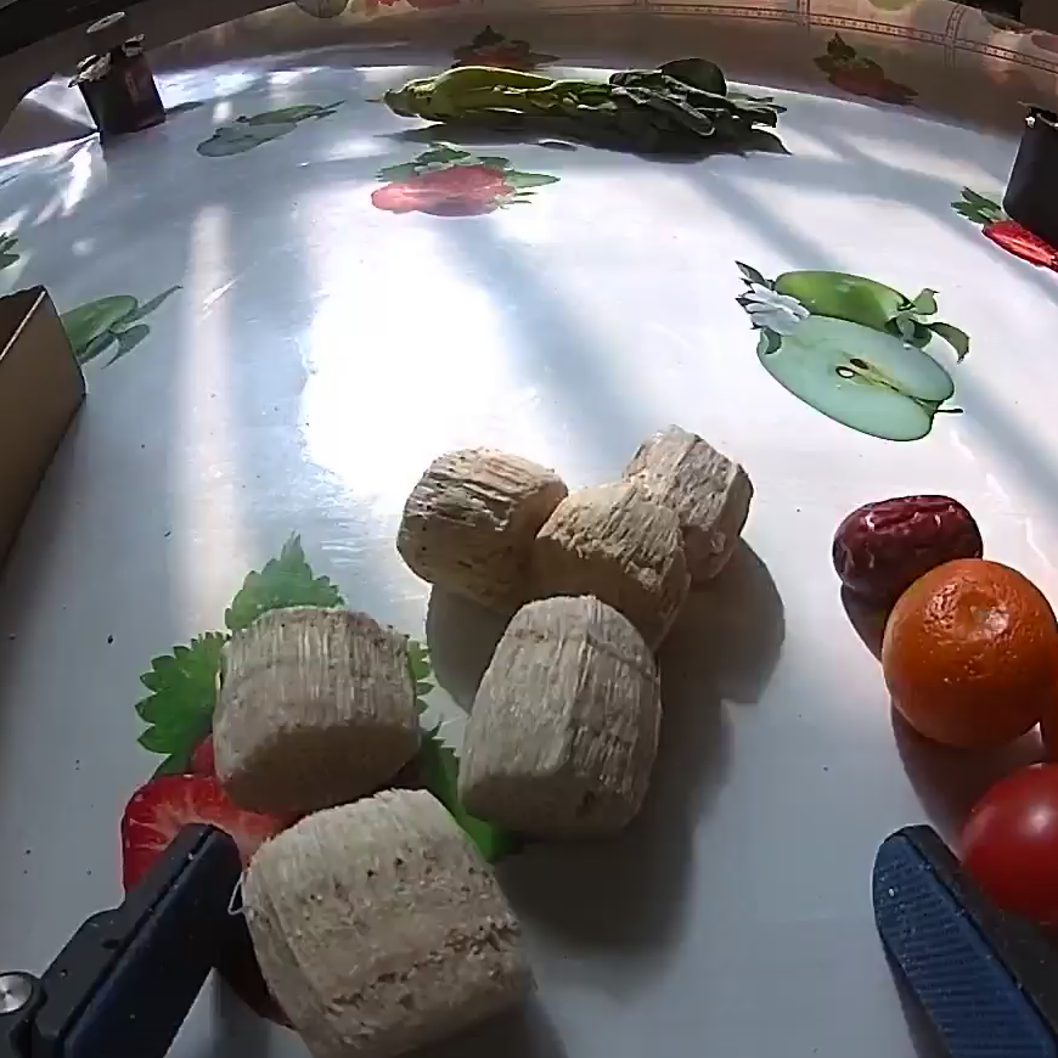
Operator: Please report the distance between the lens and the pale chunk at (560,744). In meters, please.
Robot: ~0.099m
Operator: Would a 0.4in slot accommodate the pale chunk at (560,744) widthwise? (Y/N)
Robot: N
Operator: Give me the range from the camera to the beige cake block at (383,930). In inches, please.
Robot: ~3.1in
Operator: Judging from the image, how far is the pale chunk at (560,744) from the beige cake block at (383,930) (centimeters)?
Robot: ~3.4cm
